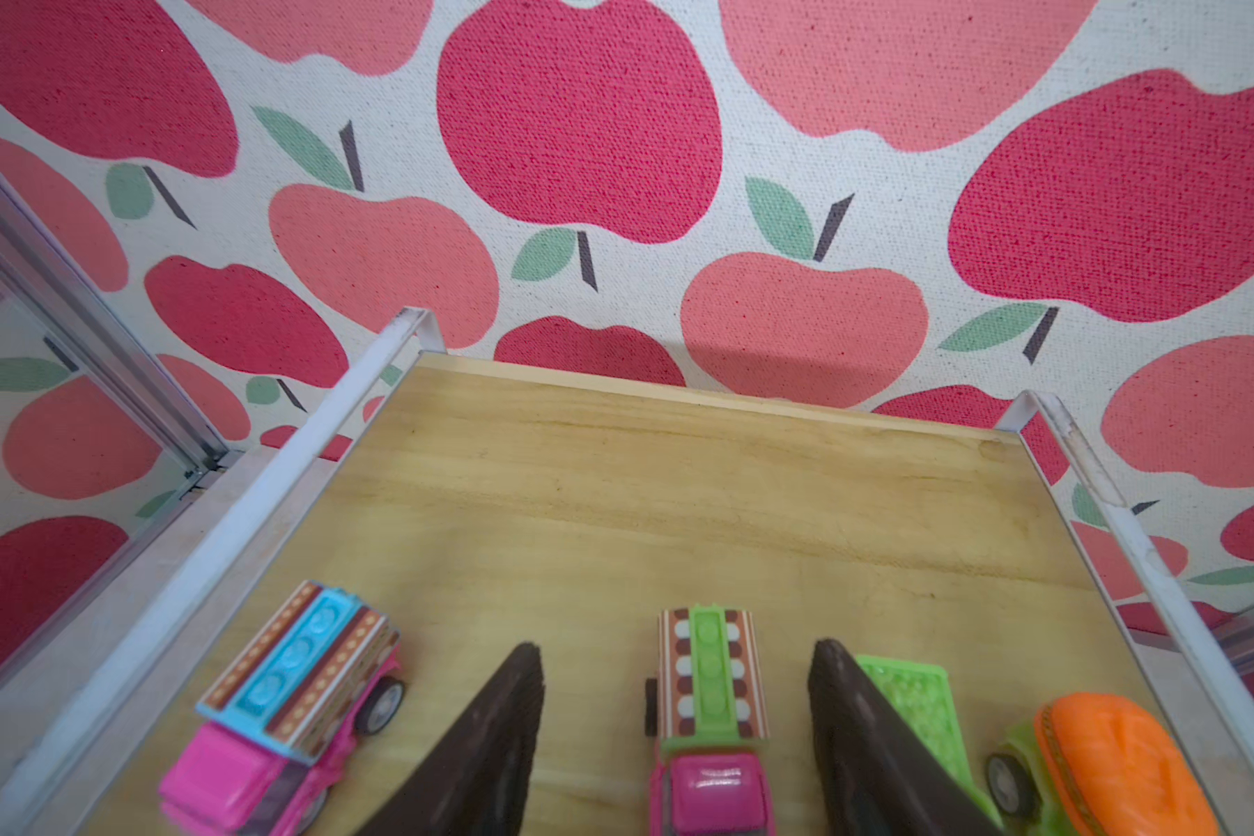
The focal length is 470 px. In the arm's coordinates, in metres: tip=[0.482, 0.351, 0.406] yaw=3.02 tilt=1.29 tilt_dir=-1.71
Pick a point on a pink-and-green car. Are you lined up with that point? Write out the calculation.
Pink-and-green car: pixel (708, 722)
Going straight down, the gripper lands at: (664, 700)
Error right in the picture ≈ 0.010 m
Error up in the picture ≈ -0.005 m
Picture right, in the arm's axes = (cos(yaw), sin(yaw)) = (cos(3.02), sin(3.02)) = (-0.993, 0.121)
Picture up, in the arm's axes = (-sin(yaw), cos(yaw)) = (-0.121, -0.993)
Move = error right * picture right + error up * picture up = 0.010 * (-0.993, 0.121) + (-0.005) * (-0.121, -0.993) = (-0.009, 0.006) m
New position = tip + move = (0.482, 0.351) + (-0.009, 0.006) = (0.473, 0.357) m
Length of the move = sqrt((-0.009)^2 + 0.006^2) = 0.011 m
Lined up (within 0.02 m)? 0.011 < 0.02, so yes
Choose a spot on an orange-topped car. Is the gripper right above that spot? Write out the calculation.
Orange-topped car: pixel (1116, 768)
Going straight down, the gripper lands at: (664, 700)
Error right in the picture ≈ 0.099 m
Error up in the picture ≈ -0.012 m
Picture right, in the arm's axes = (cos(yaw), sin(yaw)) = (cos(3.02), sin(3.02)) = (-0.993, 0.121)
Picture up, in the arm's axes = (-sin(yaw), cos(yaw)) = (-0.121, -0.993)
Move = error right * picture right + error up * picture up = 0.099 * (-0.993, 0.121) + (-0.012) * (-0.121, -0.993) = (-0.097, 0.024) m
New position = tip + move = (0.482, 0.351) + (-0.097, 0.024) = (0.385, 0.375) m
Length of the move = sqrt((-0.097)^2 + 0.024^2) = 0.100 m
Lined up (within 0.02 m)? 0.100 >= 0.02, so no
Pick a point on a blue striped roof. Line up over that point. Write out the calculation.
Blue striped roof: pixel (297, 694)
Going straight down, the gripper lands at: (664, 700)
Error right in the picture ≈ -0.082 m
Error up in the picture ≈ 0.000 m
Picture right, in the arm's axes = (cos(yaw), sin(yaw)) = (cos(3.02), sin(3.02)) = (-0.993, 0.121)
Picture up, in the arm's axes = (-sin(yaw), cos(yaw)) = (-0.121, -0.993)
Move = error right * picture right + error up * picture up = -0.082 * (-0.993, 0.121) + 0.000 * (-0.121, -0.993) = (0.081, -0.010) m
New position = tip + move = (0.482, 0.351) + (0.081, -0.010) = (0.563, 0.341) m
Length of the move = sqrt(0.081^2 + (-0.010)^2) = 0.082 m
Lined up to begin with (within 0.02 m)? 0.082 >= 0.02, so no
